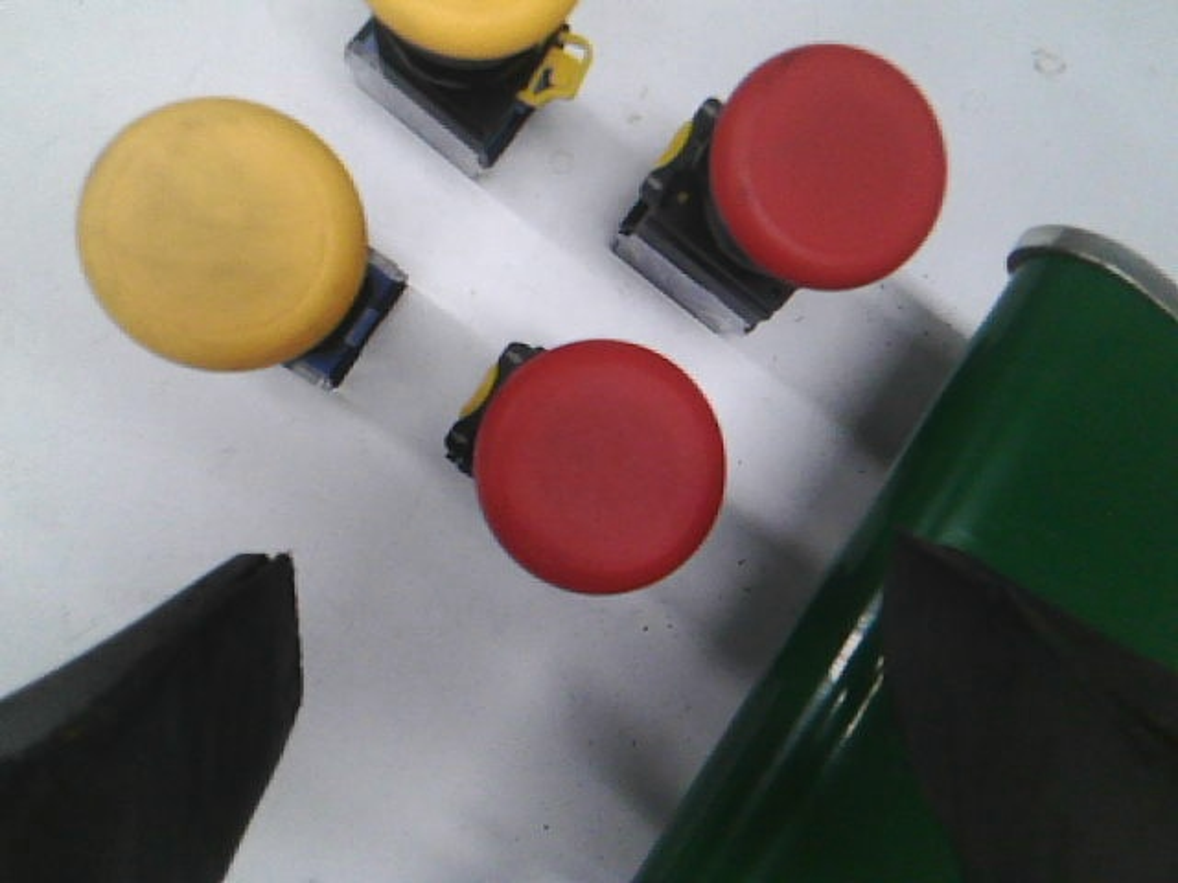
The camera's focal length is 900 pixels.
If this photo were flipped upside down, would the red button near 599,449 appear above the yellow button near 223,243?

Yes

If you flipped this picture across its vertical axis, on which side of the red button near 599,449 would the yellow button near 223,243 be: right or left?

Right

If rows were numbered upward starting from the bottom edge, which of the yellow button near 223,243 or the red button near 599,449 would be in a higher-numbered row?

The yellow button

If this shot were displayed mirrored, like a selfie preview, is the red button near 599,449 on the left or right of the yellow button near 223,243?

Left

